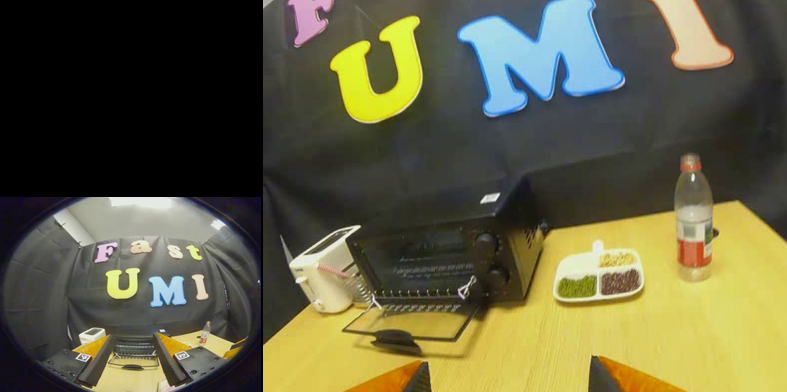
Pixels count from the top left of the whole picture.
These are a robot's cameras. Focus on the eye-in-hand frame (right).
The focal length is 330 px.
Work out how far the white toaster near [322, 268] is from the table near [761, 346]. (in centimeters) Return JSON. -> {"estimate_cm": 81.0}
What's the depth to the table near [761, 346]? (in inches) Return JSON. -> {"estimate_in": 10.7}
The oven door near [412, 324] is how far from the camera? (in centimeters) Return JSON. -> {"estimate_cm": 49.2}
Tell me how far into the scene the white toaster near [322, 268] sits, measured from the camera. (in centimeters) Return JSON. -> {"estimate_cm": 58.3}
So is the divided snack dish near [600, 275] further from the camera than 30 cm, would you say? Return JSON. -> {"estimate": true}
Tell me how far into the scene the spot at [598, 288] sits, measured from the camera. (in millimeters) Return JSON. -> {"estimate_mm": 495}
